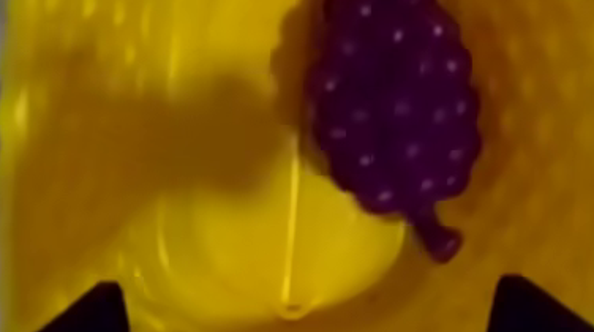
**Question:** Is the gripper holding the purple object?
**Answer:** No, the purple object is not between the gripper's tips.

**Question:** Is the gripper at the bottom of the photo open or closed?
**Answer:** Open

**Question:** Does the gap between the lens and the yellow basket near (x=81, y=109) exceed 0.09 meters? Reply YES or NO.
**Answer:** YES

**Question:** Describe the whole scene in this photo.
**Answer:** A purple toy bunch of grapes with a short stem lies inside a glossy yellow container with textured sides. A soft shadow falls across the yellow surface. Two dark gripper tips show at the bottom corners.

